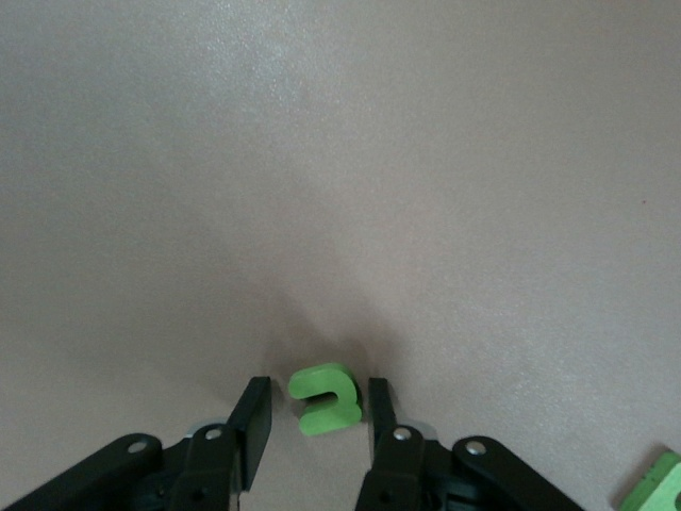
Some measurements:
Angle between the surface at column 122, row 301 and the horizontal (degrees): 0
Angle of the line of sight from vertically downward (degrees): 3
